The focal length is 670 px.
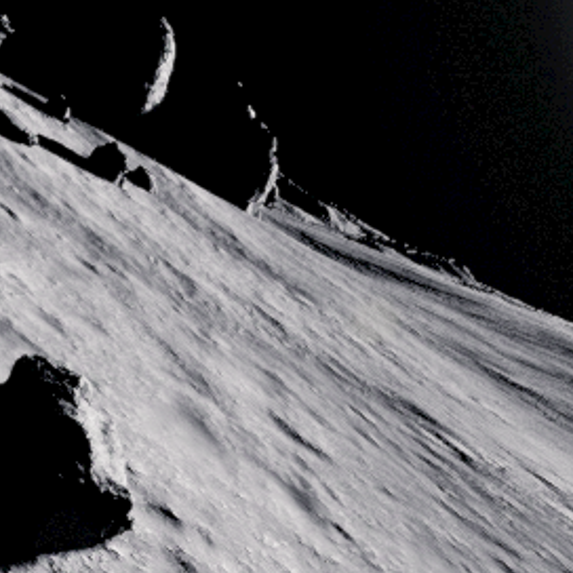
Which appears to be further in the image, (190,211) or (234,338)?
(190,211)

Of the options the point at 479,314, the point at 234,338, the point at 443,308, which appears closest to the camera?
the point at 234,338

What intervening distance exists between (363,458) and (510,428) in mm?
16386

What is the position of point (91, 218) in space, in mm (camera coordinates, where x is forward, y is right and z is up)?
(17608, -5015, 1623)

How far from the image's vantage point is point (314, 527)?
8.02 meters

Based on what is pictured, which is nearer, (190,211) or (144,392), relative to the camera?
(144,392)

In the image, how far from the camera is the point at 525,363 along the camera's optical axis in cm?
5056

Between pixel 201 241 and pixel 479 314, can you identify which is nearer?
pixel 201 241

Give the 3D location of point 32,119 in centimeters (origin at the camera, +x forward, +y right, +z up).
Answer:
(2654, -964, 607)

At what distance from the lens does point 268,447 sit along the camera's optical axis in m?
9.73

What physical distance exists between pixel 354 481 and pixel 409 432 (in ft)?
21.1

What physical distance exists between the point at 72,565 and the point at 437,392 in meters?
22.5

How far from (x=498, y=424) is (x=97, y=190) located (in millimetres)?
16944

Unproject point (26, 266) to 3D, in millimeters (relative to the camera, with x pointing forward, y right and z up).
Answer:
(10622, -4108, 257)

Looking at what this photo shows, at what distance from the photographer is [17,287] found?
9.49 m

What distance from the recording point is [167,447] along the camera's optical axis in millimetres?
7569

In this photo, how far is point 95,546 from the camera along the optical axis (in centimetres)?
500

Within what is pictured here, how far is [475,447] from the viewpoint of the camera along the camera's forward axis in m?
19.6

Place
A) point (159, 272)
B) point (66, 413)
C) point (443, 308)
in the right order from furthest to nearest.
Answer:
point (443, 308), point (159, 272), point (66, 413)

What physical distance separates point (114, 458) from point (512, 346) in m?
55.8

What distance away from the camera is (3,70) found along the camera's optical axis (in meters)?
34.4

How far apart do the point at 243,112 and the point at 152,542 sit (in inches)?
1780

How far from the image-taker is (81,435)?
5.38 meters
